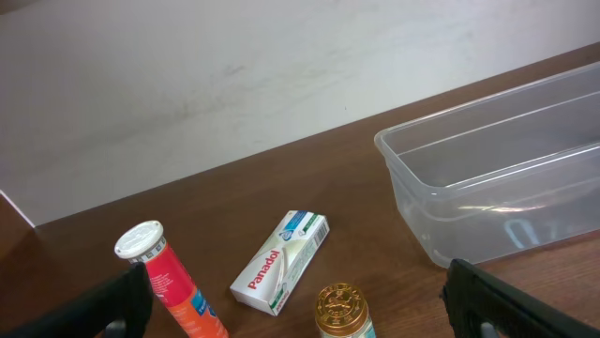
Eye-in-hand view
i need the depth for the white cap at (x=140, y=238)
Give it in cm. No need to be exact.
20
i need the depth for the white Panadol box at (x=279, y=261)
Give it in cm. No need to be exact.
31
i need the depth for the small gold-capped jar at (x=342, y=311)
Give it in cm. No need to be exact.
21
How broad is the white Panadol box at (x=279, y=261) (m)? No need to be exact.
0.05
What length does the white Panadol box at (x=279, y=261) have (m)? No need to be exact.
0.12
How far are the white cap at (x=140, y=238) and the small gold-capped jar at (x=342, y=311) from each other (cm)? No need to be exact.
15
